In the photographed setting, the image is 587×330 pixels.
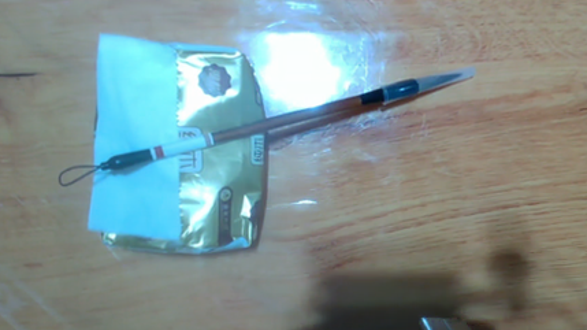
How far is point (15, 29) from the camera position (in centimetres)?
42.9

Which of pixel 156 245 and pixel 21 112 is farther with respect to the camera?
pixel 21 112

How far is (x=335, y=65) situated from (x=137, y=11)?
136mm

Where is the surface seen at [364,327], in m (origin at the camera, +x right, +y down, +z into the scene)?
(0.049, 0.113, 0.423)

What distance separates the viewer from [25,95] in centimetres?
42.9

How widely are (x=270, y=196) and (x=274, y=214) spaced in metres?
0.013

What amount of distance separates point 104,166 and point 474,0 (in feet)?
0.859

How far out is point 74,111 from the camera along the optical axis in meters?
0.428

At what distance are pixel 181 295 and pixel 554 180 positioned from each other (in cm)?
26.9

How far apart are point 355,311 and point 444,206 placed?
9.6 cm

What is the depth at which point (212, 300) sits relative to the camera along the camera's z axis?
42.6cm

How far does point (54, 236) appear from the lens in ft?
1.408

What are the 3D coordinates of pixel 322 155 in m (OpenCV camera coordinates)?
(0.020, -0.007, 0.423)

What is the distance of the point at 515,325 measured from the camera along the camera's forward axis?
0.419m

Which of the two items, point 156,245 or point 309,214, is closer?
point 156,245

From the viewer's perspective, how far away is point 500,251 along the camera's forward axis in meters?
0.419

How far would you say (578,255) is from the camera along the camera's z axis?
41.7cm

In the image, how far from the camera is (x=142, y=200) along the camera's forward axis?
0.368 m

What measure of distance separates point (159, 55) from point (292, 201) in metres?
0.129

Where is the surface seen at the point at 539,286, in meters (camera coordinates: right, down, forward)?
(0.172, 0.085, 0.418)

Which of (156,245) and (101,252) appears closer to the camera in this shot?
(156,245)
